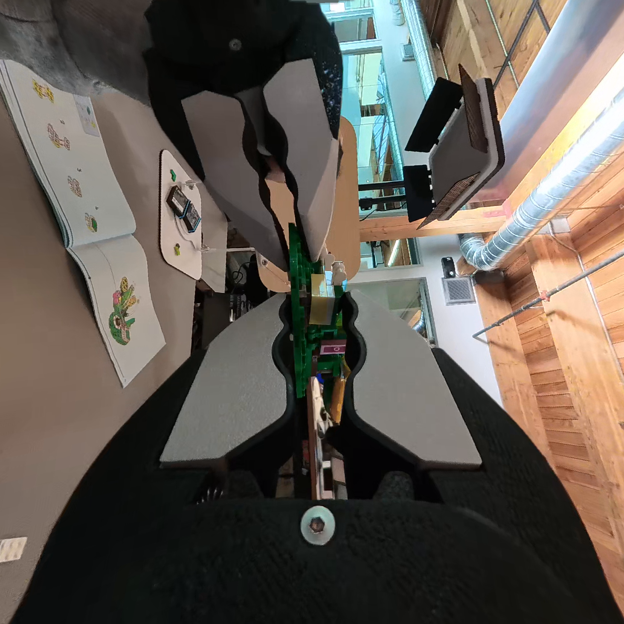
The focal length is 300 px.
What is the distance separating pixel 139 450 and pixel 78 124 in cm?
48.2

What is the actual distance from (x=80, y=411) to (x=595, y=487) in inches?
165.50

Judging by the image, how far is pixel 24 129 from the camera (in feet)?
1.03

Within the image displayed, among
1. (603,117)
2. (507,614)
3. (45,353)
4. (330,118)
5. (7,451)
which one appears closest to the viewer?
(507,614)

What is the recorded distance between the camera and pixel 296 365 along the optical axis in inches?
5.26

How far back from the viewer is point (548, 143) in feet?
7.67

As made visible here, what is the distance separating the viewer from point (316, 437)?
1902 mm

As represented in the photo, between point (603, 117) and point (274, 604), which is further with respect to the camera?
point (603, 117)

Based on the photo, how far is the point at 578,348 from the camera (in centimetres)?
260.4

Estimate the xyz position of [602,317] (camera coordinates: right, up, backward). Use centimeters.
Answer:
(261.2, -4.9, -264.5)

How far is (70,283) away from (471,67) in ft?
20.00

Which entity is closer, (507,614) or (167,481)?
(507,614)

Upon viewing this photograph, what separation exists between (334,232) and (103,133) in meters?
0.42

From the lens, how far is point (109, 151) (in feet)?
1.44

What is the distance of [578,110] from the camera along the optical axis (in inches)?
81.95

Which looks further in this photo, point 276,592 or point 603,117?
point 603,117

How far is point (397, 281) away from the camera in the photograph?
435.4 centimetres

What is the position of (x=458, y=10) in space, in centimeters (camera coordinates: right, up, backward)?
(229.5, 469.9, -471.6)

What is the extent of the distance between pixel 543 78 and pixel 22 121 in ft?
8.84

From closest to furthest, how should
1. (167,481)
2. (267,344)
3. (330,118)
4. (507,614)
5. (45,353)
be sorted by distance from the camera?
(507,614) → (167,481) → (267,344) → (330,118) → (45,353)

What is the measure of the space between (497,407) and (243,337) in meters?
0.07

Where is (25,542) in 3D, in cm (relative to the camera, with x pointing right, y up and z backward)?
(-25.9, -20.9, -28.1)

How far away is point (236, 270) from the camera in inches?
86.48
